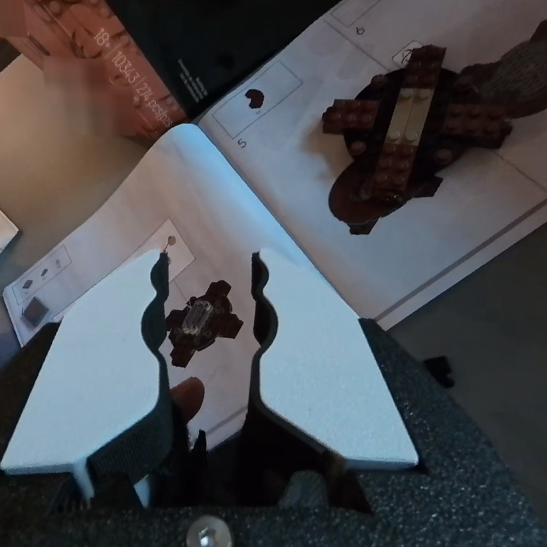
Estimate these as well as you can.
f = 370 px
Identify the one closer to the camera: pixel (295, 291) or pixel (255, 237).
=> pixel (295, 291)
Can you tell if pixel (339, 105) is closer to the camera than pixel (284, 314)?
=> Nope.
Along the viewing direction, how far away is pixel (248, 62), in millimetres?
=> 243
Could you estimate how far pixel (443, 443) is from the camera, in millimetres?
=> 71
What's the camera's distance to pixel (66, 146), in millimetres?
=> 276
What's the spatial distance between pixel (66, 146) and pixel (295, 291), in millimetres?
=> 263
